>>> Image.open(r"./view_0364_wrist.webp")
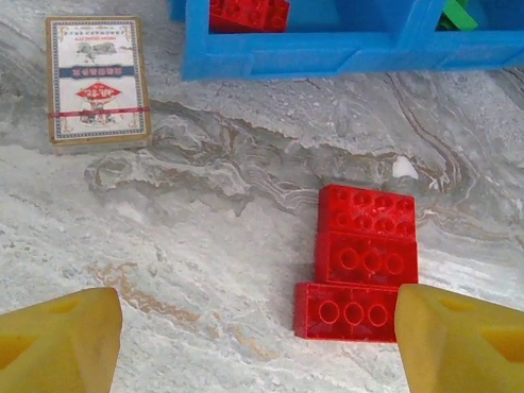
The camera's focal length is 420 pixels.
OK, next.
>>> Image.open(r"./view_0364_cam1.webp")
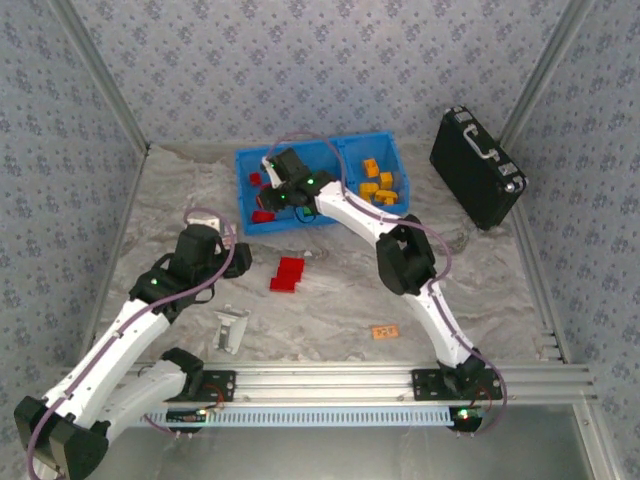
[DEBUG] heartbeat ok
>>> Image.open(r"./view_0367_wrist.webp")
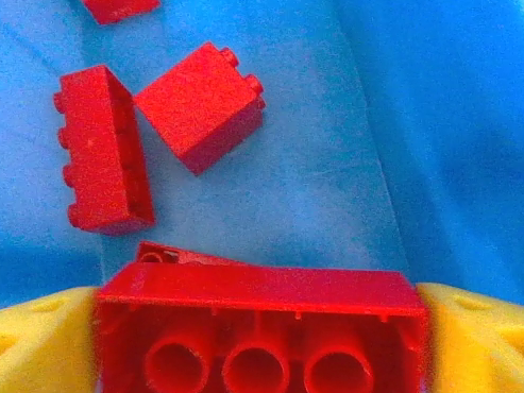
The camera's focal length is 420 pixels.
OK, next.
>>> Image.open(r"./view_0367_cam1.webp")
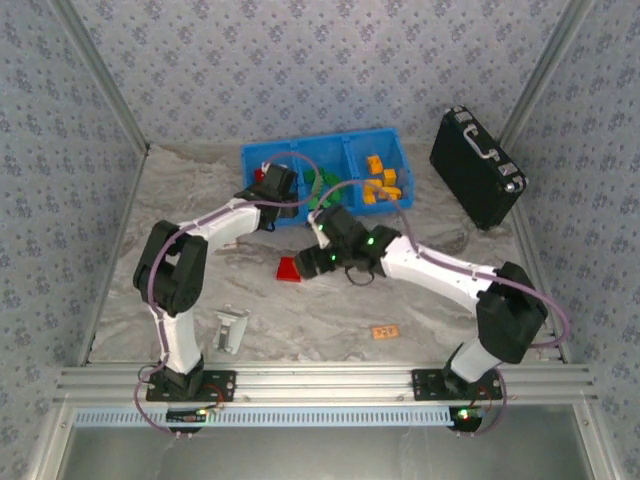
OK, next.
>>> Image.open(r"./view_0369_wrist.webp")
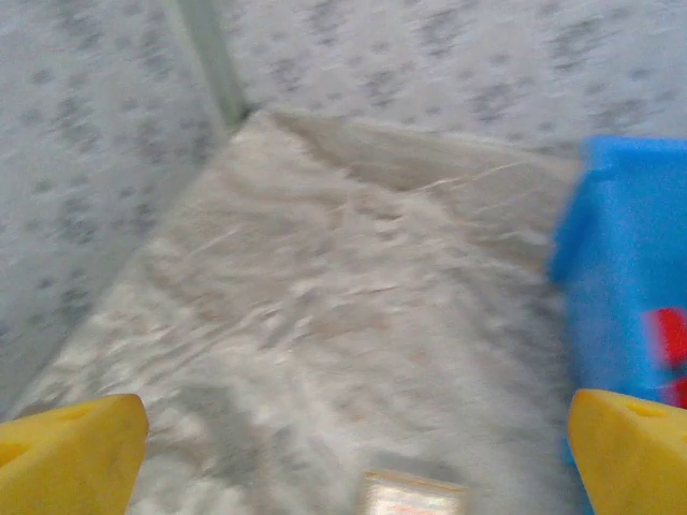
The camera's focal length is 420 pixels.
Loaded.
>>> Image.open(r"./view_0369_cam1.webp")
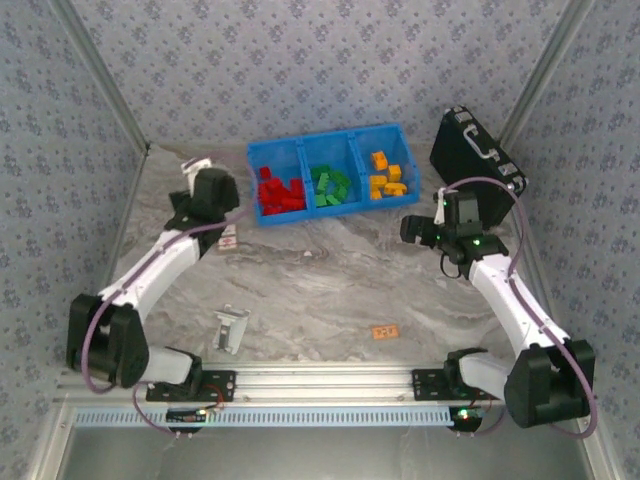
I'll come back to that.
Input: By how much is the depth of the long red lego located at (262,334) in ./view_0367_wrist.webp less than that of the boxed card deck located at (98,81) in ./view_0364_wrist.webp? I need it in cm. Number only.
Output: 18.0
